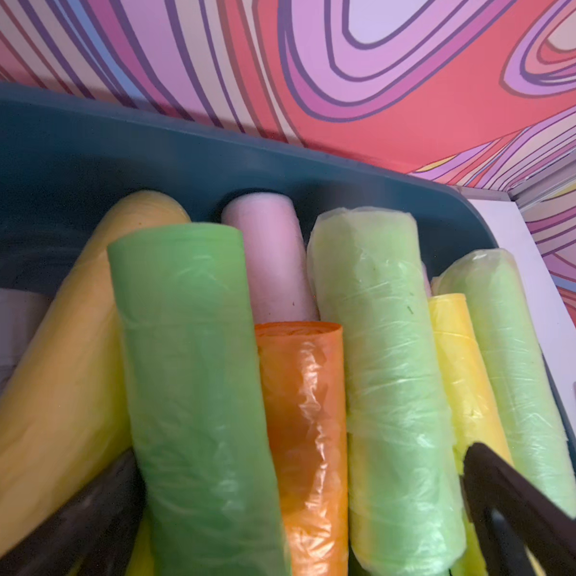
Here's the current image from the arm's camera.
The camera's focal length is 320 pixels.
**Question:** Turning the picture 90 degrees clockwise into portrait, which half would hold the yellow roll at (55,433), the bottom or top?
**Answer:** top

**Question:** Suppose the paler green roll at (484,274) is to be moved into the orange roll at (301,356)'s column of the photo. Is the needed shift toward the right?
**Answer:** no

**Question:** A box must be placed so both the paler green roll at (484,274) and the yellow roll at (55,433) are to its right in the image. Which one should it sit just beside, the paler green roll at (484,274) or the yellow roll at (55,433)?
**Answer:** the yellow roll

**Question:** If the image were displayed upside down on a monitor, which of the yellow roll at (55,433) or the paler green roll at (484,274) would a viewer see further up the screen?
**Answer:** the yellow roll

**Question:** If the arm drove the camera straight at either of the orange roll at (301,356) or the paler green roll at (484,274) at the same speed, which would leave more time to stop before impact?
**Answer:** the paler green roll

